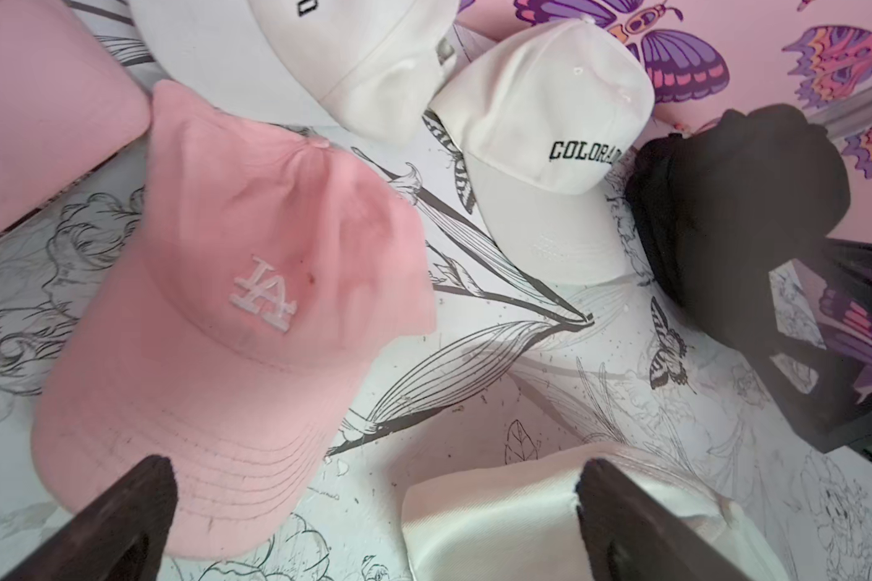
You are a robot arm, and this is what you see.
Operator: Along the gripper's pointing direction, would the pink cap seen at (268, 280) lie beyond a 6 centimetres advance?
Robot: Yes.
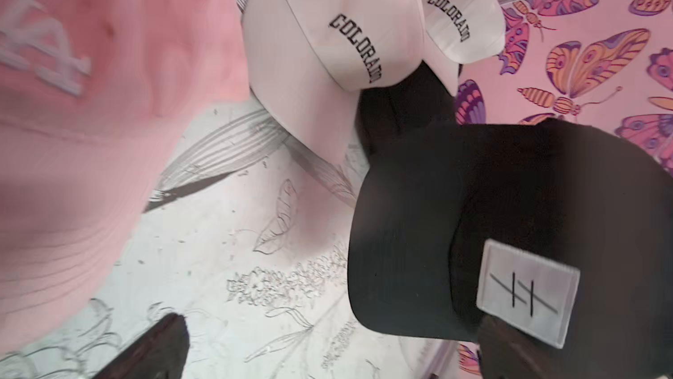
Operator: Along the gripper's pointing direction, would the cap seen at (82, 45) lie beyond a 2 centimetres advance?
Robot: Yes.
